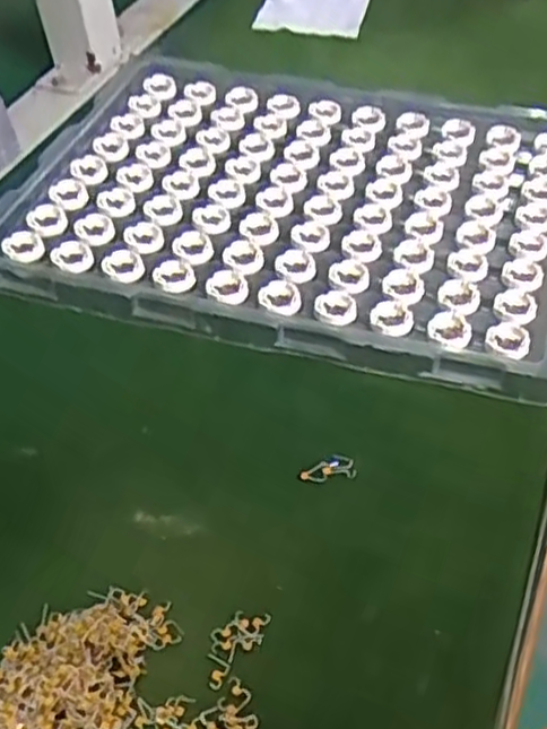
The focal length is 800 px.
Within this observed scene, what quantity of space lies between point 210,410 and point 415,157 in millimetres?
242

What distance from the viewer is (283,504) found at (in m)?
0.370

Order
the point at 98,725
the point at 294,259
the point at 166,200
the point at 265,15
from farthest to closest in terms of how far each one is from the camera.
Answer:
1. the point at 265,15
2. the point at 166,200
3. the point at 294,259
4. the point at 98,725

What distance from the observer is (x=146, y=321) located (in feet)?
1.481

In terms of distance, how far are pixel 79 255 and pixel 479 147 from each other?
277mm

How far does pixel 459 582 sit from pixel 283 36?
528 mm

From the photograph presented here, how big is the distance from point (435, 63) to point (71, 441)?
64.1 cm

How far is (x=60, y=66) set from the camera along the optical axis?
0.661 m

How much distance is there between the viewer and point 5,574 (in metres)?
0.350

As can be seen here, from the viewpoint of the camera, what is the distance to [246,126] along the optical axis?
58.3 cm

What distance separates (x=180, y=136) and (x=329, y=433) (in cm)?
27.8

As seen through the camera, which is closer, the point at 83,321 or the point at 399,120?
the point at 83,321

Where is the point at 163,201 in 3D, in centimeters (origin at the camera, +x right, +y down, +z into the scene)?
(-6.7, -9.9, 51.9)

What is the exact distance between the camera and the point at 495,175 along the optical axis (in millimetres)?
522

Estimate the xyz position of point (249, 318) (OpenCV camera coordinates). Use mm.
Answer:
(-12, -24, 435)

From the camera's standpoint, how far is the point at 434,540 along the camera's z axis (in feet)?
1.139

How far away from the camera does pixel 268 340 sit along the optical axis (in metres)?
0.434

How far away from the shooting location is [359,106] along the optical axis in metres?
0.589

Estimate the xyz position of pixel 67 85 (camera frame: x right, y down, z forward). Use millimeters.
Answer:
(-155, -210, 652)

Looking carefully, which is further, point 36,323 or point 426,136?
point 426,136

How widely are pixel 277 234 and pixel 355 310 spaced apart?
0.267 feet

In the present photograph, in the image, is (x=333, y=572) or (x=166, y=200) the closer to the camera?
(x=333, y=572)

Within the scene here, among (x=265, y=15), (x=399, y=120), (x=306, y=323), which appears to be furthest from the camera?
(x=265, y=15)
